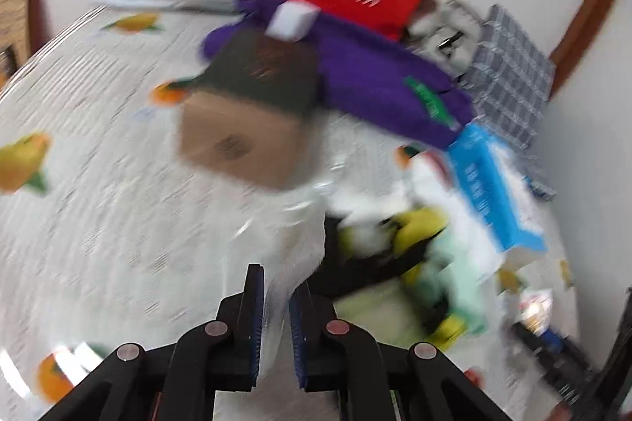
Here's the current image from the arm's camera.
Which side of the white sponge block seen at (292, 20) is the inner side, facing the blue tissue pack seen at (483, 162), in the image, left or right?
right

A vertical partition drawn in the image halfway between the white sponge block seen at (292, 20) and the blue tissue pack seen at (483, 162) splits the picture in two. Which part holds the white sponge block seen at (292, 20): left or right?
left

